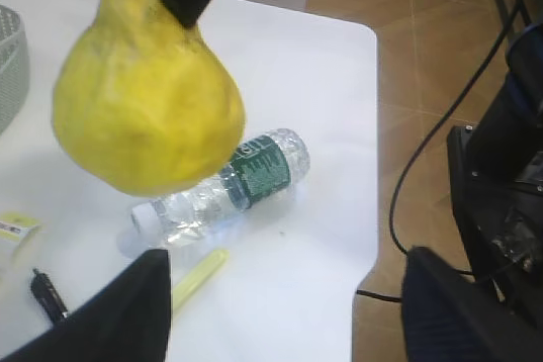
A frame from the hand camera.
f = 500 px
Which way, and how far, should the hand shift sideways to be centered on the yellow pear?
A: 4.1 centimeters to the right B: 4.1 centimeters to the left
B
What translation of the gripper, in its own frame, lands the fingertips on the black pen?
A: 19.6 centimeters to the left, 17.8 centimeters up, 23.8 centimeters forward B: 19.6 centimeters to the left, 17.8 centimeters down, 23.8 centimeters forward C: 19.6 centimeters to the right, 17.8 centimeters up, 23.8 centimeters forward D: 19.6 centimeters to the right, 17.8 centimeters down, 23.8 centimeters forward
B
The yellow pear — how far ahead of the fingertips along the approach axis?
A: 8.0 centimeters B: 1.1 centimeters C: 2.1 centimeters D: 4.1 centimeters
D
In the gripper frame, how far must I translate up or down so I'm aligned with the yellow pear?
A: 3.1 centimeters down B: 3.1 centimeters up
B
